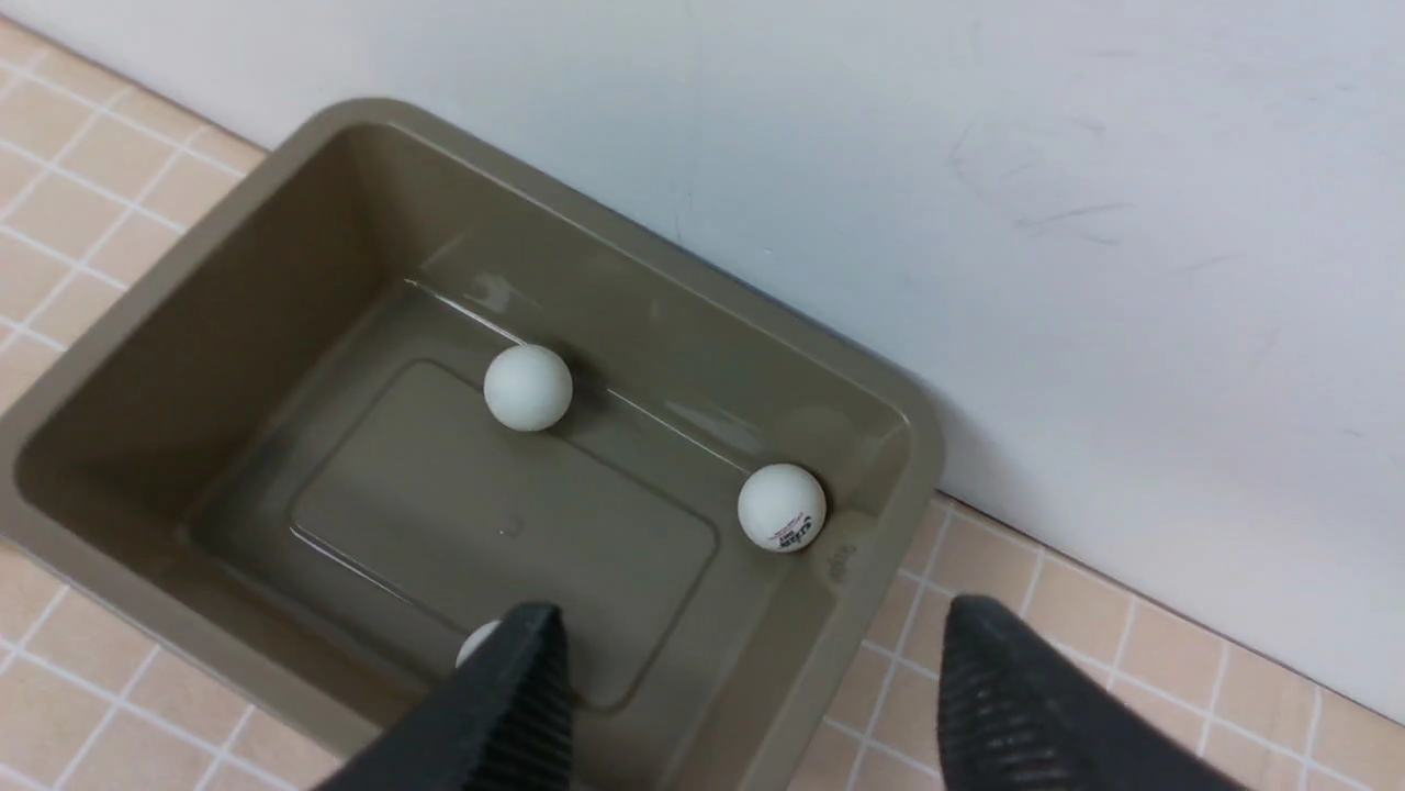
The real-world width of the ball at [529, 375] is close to 4.0 cm.
